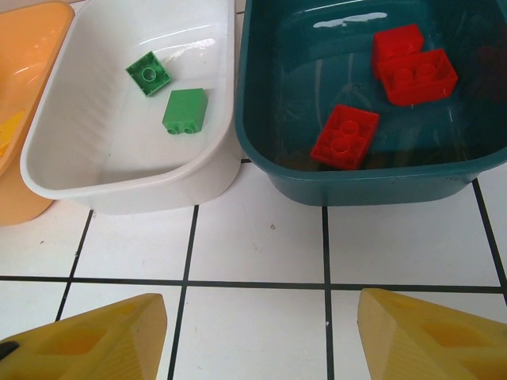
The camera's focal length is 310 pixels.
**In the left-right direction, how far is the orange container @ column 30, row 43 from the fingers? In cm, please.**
left: 26.5

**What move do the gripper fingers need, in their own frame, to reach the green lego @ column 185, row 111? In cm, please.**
left: 6.2, then up: 1.4, then forward: 21.0

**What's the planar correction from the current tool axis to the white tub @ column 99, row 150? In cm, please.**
left: 14.7, then down: 2.2

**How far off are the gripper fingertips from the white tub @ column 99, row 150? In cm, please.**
25.9

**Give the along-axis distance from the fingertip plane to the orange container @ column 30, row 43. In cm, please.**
33.6

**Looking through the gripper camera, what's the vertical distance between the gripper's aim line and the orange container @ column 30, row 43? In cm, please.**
up: 6.7

